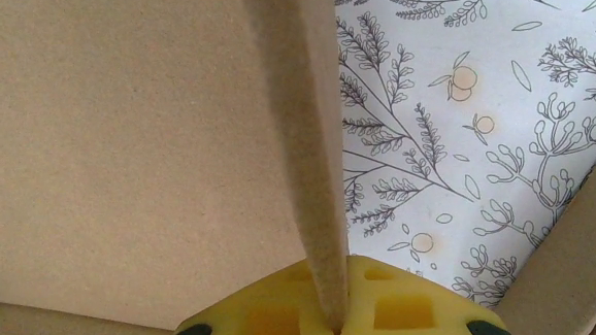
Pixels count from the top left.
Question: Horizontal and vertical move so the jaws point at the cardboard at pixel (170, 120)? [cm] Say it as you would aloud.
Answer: left: five centimetres; up: two centimetres

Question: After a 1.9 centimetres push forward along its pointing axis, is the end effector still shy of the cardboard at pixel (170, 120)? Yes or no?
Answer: yes

